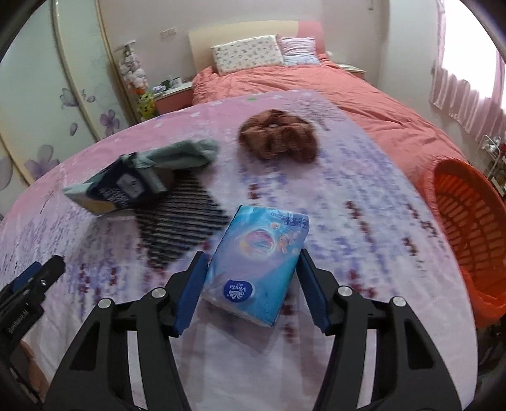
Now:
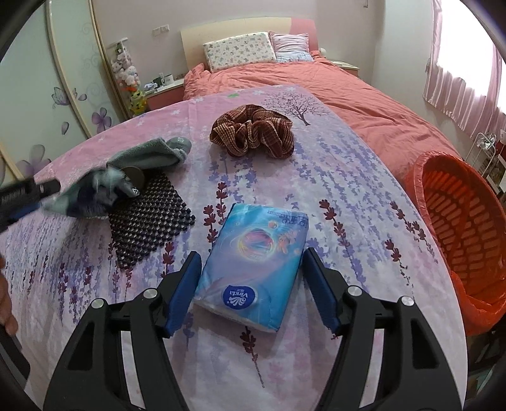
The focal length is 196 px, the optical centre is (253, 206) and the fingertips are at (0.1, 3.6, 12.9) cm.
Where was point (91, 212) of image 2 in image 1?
[116, 212]
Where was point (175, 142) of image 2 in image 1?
[203, 144]
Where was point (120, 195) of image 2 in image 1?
[149, 195]
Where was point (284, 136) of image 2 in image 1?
[310, 141]
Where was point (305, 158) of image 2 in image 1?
[329, 162]
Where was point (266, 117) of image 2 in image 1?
[291, 123]
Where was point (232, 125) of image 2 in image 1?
[260, 129]
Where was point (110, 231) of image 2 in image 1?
[138, 231]
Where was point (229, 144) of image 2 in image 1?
[259, 147]
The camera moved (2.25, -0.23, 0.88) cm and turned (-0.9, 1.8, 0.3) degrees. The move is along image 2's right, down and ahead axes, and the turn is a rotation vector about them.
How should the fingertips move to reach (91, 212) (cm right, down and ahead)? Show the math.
In image 1: (116, 212)
Lens distortion: too large to triangulate
Depth ≈ 15.2 cm
Right of the camera ≈ -16.8 cm
Down from the camera ≈ 0.7 cm
From the fingertips = (right, down, depth) - fingertips = (-16.8, 0.7, 15.2) - (0.1, 3.6, 12.9) = (-16.9, -2.9, 2.3) cm
If I closed now, would that point be between the fingertips? no
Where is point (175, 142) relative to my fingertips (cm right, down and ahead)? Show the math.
In image 1: (203, 144)
Lens distortion: too large to triangulate
Depth ≈ 17.4 cm
Right of the camera ≈ -7.6 cm
Down from the camera ≈ -6.2 cm
From the fingertips = (right, down, depth) - fingertips = (-7.6, -6.2, 17.4) - (0.1, 3.6, 12.9) = (-7.7, -9.8, 4.5) cm
If I closed now, would that point be between the fingertips? no
